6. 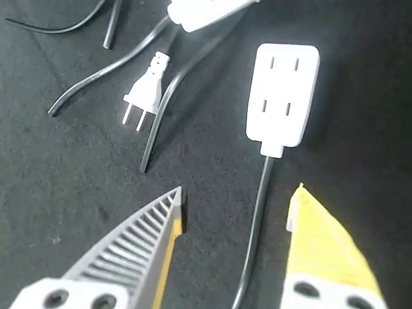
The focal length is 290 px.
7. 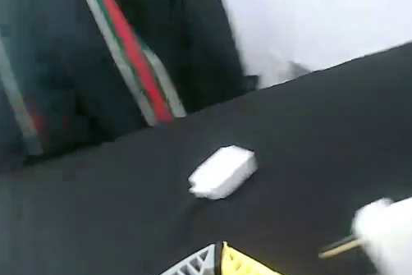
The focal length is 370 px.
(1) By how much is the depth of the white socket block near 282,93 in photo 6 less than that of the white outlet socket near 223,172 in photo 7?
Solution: 16.6 centimetres
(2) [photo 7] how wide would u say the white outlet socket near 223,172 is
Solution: 6.1 centimetres
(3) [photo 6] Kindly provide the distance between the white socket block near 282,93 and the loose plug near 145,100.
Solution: 8.6 centimetres
